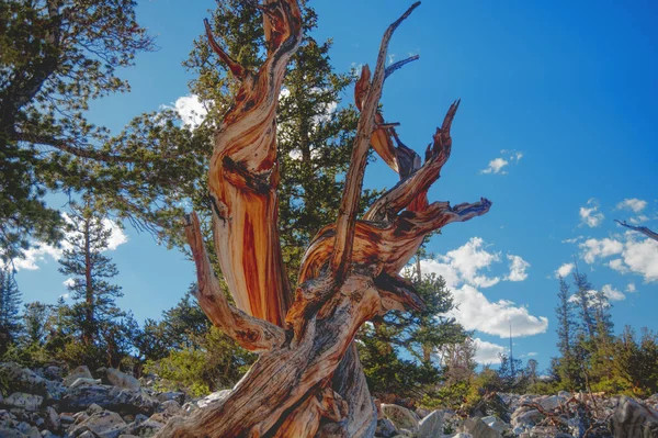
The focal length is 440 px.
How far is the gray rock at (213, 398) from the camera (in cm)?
463.7
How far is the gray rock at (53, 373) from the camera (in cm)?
879.7
